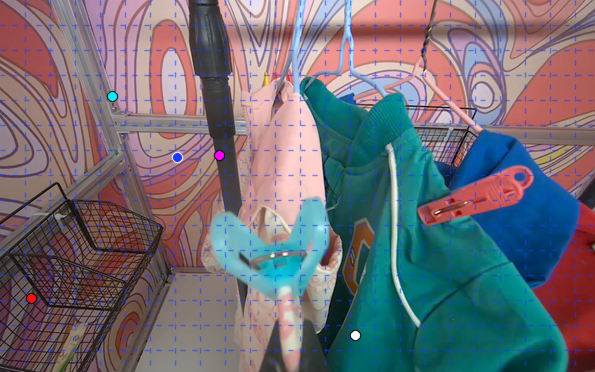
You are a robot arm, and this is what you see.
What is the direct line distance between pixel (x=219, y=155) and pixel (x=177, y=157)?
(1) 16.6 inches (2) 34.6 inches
(1) 16.6 inches
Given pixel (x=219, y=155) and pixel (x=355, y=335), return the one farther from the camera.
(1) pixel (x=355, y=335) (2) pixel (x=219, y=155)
(2) pixel (x=219, y=155)
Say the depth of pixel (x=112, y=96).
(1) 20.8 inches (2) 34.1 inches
(1) 20.8 inches
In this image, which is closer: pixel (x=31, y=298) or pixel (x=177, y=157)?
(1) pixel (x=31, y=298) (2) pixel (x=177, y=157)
(1) pixel (x=31, y=298)
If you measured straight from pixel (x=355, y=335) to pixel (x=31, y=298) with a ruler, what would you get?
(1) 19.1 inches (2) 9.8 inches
(1) 19.1 inches
